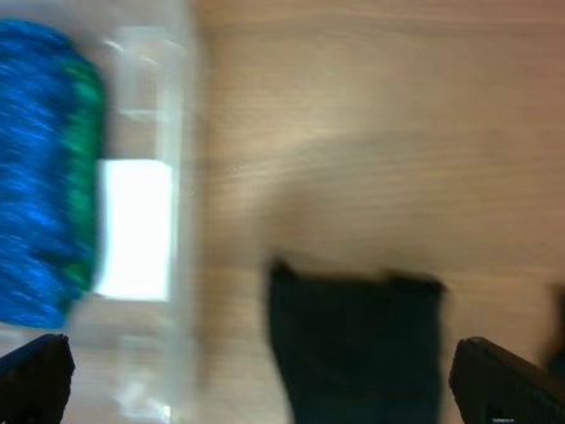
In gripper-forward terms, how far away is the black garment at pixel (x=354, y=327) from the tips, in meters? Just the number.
0.208

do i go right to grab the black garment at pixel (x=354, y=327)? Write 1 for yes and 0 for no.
1

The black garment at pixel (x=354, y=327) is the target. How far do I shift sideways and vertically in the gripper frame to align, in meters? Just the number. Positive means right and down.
(0.079, 0.170)

